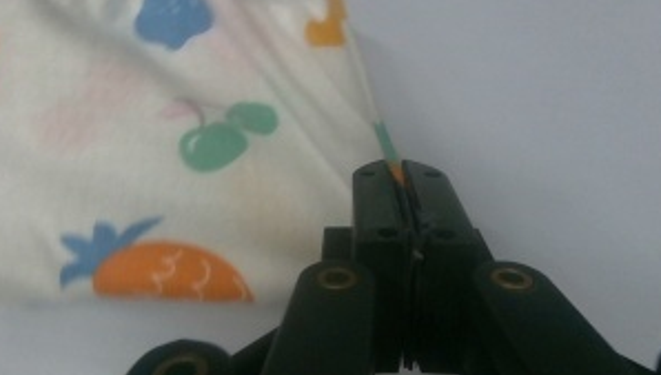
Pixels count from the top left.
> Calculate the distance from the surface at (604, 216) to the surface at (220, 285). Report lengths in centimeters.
Roughly 11.6 centimeters.
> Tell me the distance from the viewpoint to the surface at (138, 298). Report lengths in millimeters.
Approximately 117 millimeters.
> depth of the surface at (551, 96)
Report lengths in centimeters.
I'd say 16.4 centimeters.
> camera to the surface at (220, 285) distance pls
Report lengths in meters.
The camera is 0.110 meters from the surface at (220, 285).
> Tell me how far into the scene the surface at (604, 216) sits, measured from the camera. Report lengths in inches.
Its depth is about 5.7 inches.
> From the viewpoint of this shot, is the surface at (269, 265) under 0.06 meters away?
Nope
